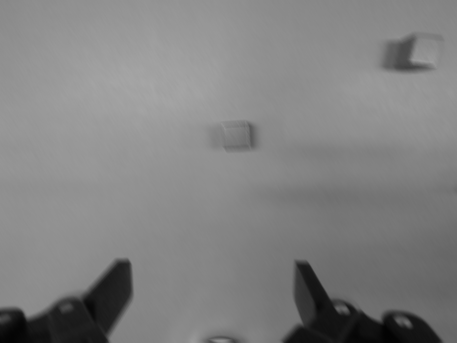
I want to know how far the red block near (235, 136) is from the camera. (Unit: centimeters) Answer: Around 53.0cm
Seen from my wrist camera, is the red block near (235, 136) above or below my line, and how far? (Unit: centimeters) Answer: Up: 10.2cm
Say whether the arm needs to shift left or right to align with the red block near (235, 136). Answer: Right
